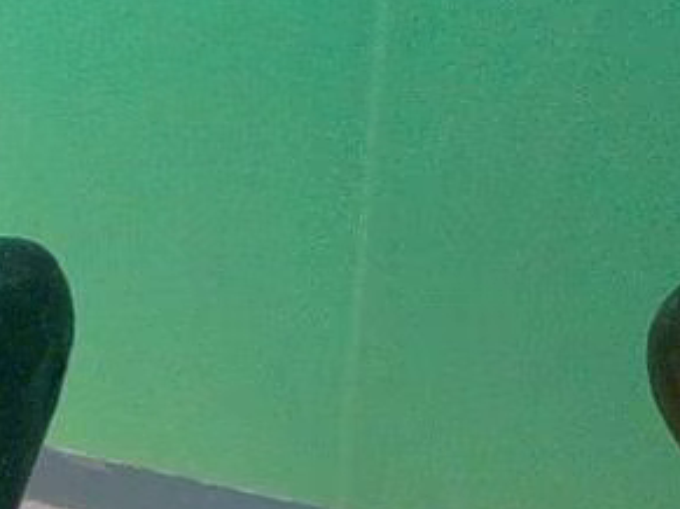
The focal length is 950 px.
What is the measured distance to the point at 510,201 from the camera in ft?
0.856

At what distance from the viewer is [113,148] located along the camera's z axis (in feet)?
0.912

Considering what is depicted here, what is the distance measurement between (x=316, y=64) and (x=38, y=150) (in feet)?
0.311

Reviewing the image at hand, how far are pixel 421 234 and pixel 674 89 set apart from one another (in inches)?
3.08

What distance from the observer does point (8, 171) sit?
0.292 meters

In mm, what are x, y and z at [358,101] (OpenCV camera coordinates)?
(5, -41, 253)

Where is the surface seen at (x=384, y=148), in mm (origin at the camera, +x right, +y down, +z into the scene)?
(12, -29, 259)

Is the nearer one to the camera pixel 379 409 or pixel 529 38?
pixel 529 38

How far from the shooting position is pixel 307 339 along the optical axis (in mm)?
306

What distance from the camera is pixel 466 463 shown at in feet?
1.056

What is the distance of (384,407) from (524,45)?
5.26 inches

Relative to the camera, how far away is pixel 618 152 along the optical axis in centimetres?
24.6

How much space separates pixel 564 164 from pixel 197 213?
0.355 ft

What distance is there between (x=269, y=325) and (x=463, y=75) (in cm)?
10.7

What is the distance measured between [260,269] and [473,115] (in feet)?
0.278

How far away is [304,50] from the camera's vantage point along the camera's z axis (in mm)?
247

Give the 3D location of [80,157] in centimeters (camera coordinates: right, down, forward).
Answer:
(-7.9, -3.0, 28.3)

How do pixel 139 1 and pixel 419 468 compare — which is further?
pixel 419 468

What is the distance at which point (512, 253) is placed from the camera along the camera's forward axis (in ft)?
0.887

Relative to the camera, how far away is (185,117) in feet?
0.876

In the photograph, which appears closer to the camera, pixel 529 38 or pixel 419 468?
pixel 529 38
